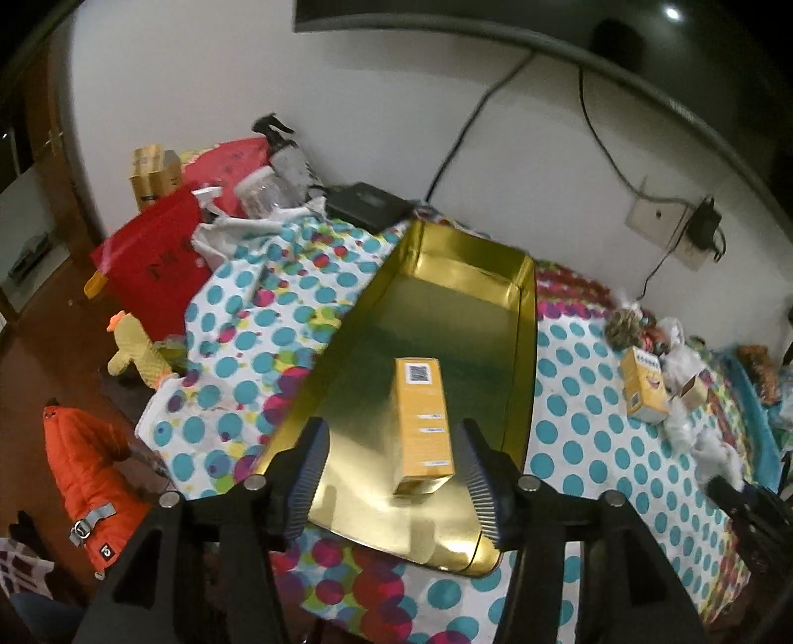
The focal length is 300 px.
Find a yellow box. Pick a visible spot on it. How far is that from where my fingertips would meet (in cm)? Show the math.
Where the fingertips would meet: at (390, 421), depth ≈ 13.1 cm
Yellow box: at (422, 455), depth ≈ 16.9 cm
Ahead = object depth - fingertip depth = 16.9 - 13.1 = 3.8 cm
Right of the fingertips ≈ 1.9 cm
Down from the fingertips ≈ 3.1 cm
Distance = √(ahead² + right² + down²) = √(3.8² + 1.9² + 3.1²) = 5.3 cm
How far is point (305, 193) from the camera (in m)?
0.42
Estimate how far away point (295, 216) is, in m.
0.39
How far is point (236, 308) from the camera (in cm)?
30.8
